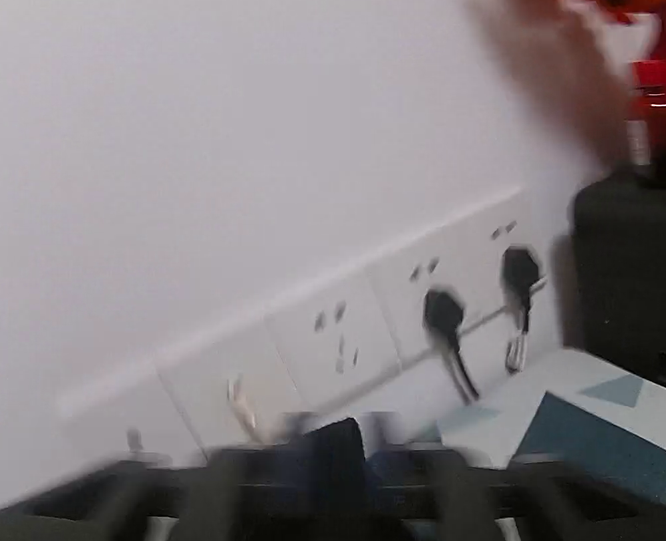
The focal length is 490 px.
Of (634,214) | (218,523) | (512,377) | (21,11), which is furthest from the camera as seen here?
(512,377)

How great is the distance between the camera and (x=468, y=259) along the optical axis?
0.391m

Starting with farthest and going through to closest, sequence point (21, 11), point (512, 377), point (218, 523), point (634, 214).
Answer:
point (512, 377)
point (634, 214)
point (21, 11)
point (218, 523)

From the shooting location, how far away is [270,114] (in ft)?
1.091

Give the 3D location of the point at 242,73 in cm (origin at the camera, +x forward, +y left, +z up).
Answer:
(32.2, 6.2, 13.6)

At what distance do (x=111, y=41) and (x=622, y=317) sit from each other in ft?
1.459

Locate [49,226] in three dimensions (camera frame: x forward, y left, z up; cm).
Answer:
(29.1, 18.6, 3.2)

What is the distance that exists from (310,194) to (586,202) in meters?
0.225

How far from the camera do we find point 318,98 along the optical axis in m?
0.342

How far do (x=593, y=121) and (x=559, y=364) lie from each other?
238mm

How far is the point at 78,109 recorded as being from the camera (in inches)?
11.33

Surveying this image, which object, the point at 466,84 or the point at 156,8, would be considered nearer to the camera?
the point at 156,8

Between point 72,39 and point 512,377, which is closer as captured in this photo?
point 72,39

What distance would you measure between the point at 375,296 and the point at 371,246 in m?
0.037

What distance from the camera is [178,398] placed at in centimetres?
32.8

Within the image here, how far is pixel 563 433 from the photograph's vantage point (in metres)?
0.329

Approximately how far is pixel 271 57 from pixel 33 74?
0.166 meters

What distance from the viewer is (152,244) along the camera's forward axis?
0.316 m

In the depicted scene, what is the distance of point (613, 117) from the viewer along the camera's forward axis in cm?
44.0

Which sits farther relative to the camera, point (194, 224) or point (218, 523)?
point (194, 224)

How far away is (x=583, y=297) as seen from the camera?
0.409 m

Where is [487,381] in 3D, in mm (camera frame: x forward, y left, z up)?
(419, -137, -97)

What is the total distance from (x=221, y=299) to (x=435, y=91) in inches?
8.94
